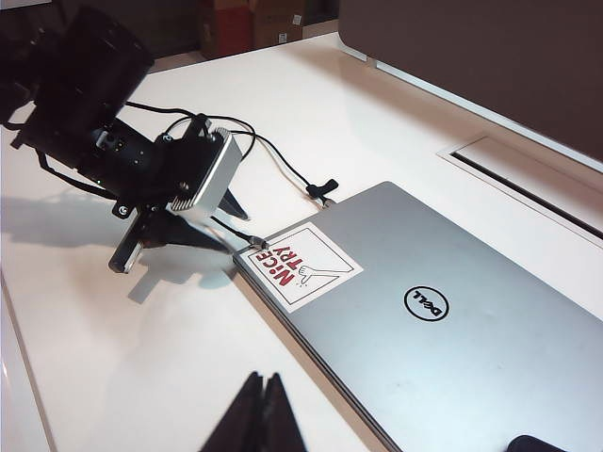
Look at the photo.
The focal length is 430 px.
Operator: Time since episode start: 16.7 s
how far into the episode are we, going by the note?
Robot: 16.7 s in
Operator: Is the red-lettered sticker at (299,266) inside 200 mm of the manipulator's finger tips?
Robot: no
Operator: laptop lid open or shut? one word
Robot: Shut
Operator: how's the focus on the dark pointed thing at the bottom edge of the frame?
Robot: It's blurry and out of focus.
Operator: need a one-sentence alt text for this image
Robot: A black robotic gripper with cables beside a silver Dell laptop on a white table.
